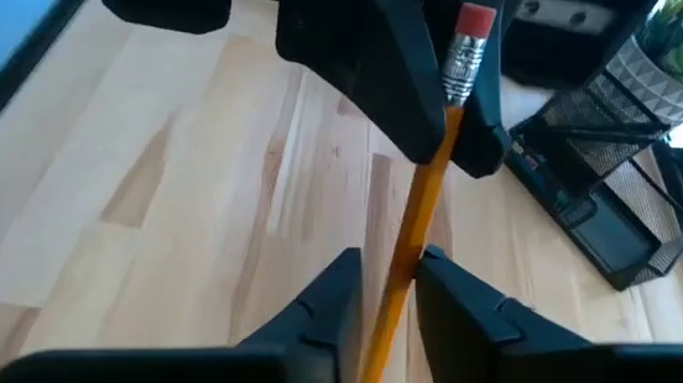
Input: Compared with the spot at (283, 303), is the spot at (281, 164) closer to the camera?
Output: no
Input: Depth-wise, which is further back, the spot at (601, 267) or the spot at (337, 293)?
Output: spot at (601, 267)
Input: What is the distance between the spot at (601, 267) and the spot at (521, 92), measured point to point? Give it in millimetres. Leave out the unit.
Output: 245
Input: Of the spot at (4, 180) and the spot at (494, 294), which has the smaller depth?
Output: spot at (494, 294)
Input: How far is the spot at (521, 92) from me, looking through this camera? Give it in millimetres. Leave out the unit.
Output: 530
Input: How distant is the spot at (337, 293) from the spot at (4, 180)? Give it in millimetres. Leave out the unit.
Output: 343
